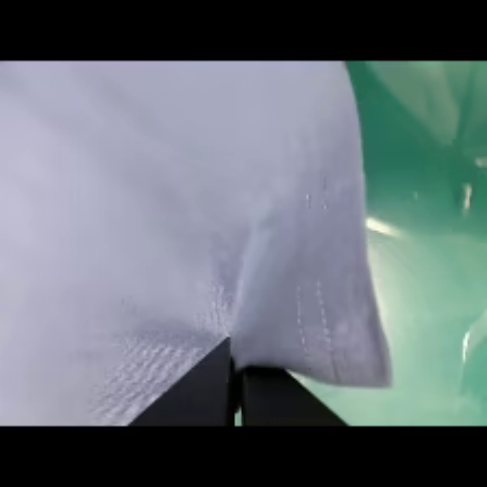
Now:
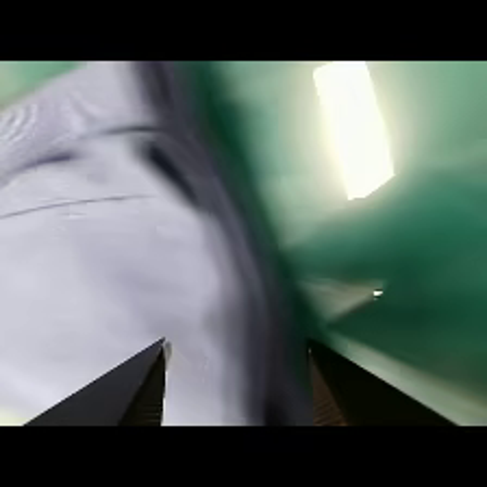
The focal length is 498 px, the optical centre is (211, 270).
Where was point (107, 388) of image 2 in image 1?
on the gripper
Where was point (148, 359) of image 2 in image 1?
on the gripper
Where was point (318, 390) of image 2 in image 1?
on the gripper
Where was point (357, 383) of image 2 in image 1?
on the gripper
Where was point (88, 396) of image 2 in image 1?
on the gripper
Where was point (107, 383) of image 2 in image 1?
on the gripper
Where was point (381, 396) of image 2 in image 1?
on the gripper
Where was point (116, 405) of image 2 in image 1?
on the gripper
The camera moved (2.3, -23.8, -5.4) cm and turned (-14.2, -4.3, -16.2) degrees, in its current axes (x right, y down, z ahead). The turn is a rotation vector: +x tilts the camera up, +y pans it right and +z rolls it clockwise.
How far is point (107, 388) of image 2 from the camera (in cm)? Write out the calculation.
Match in image 1: it moves with the camera, so can't triangulate
Depth by eye ≈ 12.6 cm
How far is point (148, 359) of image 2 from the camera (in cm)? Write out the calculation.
Match in image 1: it moves with the camera, so can't triangulate
Depth by eye ≈ 14.7 cm
